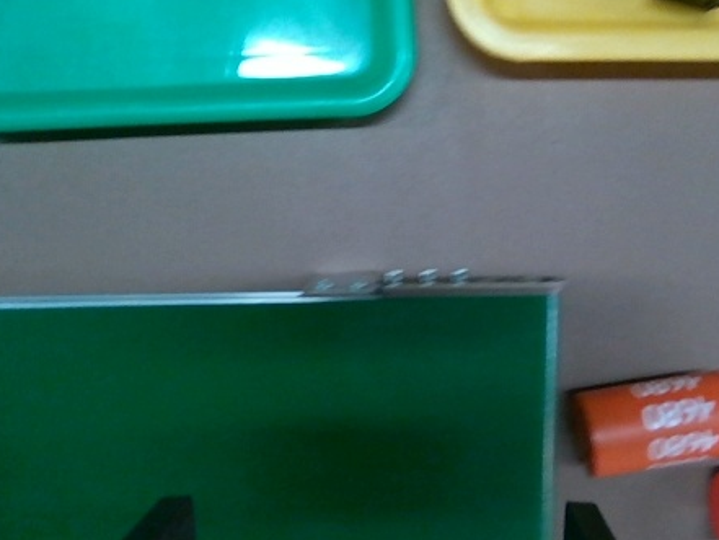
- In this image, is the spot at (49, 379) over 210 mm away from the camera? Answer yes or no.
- Yes
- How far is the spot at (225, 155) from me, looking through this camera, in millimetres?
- Looks like 334 mm.
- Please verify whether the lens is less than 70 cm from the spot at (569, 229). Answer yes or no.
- Yes
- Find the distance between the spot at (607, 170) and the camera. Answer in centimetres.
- Depth: 32.1 cm.
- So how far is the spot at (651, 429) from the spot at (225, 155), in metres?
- Looks like 0.257 m.
